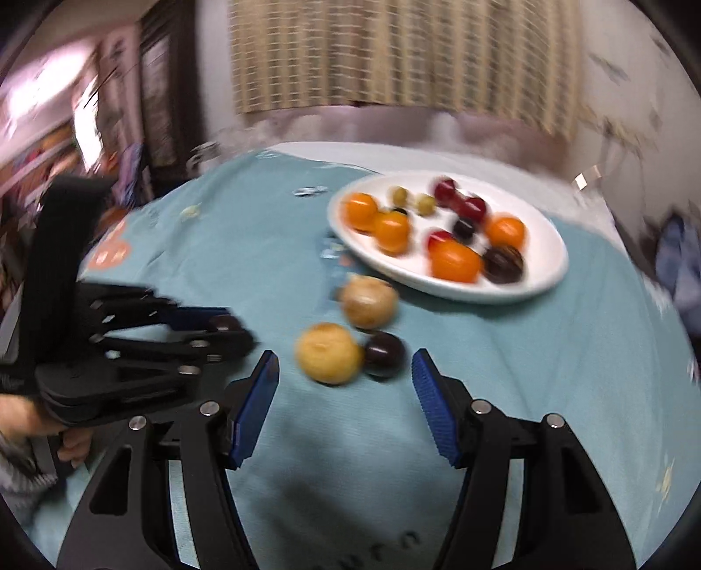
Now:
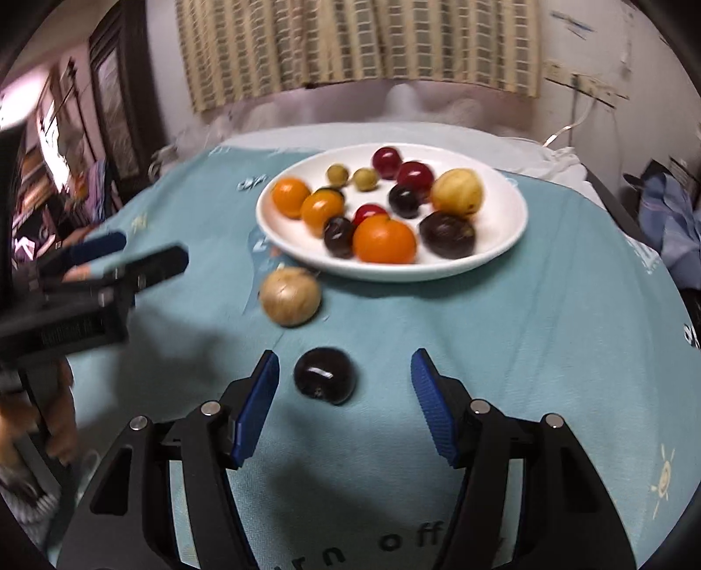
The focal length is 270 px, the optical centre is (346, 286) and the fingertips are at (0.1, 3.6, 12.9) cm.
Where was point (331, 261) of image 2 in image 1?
[411, 275]
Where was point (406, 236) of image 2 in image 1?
[473, 261]
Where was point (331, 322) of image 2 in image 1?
[404, 330]
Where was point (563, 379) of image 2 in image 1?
[591, 395]
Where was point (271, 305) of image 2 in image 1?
[354, 309]
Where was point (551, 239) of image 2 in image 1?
[584, 277]
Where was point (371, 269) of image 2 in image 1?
[445, 286]
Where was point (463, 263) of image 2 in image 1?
[522, 289]
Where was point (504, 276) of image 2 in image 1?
[547, 305]
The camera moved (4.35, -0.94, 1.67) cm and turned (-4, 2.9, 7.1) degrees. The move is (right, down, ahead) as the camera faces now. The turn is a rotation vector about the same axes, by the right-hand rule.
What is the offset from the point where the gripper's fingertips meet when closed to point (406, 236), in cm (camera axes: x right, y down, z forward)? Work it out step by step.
In image 1: (473, 261)
Lens distortion: too large to triangulate
Depth by eye ~ 17.0 cm
Right of the camera ~ 3.9 cm
Down from the camera ~ -3.3 cm
Offset = (right, down, depth) - fingertips = (3.9, -3.3, 17.0) - (0.1, 3.6, 12.9) = (3.8, -6.9, 4.1) cm
Between the fingers? no
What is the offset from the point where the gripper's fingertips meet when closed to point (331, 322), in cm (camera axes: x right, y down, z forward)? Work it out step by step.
In image 1: (404, 330)
Lens distortion: small
Without the rotation = (404, 330) rotated by (4, -2.9, -7.1) degrees = (393, 304)
Disparity in x = 393 - 331 = 62 px
Pixels from centre = 393 - 346 = 47 px
Depth = (focal length * move right - pixels from centre * move ahead) / disparity = (270 * 4.35 - 47 * 1.67) / 62 = (1174.5 - 78.49) / 62 = 1096.01 / 62 = 17.7 cm
Right of the camera = (x - centre x) * depth / focal length = (331 - 346) * 17.7 / 270 = -1.0 cm
Down from the camera = (y - centre y) * depth / focal length = (322 - 286) * 17.7 / 270 = 2.4 cm
Offset = (right, down, depth) - fingertips = (-1.0, 2.4, 17.7) - (0.1, 3.6, 12.9) = (-1.1, -1.2, 4.8) cm
Between the fingers? no
